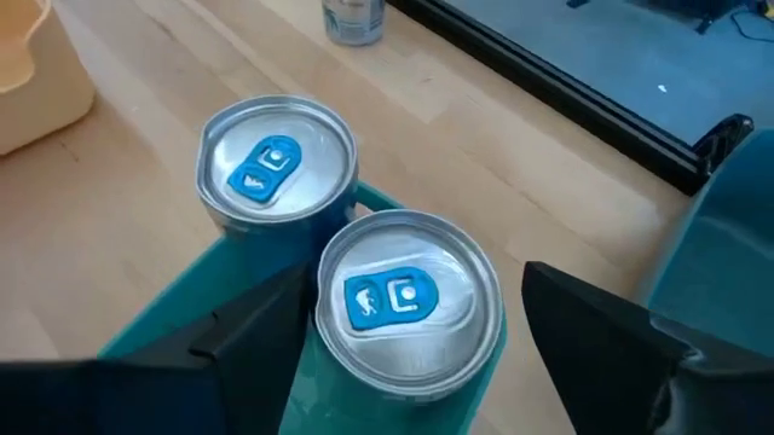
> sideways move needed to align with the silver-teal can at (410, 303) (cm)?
0.4 cm left
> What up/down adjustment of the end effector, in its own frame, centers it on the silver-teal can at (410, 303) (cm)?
0.4 cm down
